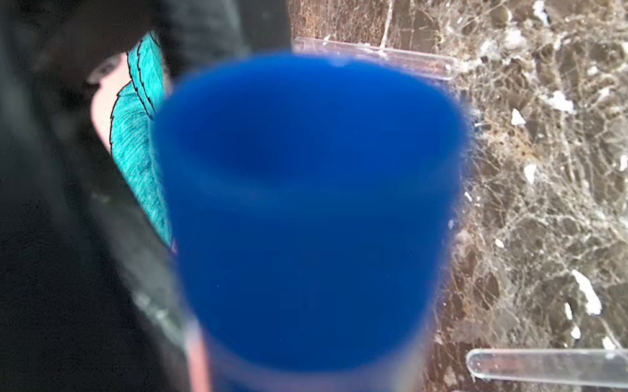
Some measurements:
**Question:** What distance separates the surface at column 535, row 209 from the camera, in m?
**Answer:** 0.231

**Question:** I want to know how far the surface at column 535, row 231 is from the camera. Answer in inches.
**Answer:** 9.1

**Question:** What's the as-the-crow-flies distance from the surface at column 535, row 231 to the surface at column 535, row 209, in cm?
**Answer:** 1.1

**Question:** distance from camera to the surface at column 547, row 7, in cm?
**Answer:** 21.6

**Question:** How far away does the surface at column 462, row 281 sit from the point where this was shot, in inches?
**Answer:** 10.4

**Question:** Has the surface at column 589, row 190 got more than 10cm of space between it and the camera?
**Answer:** yep

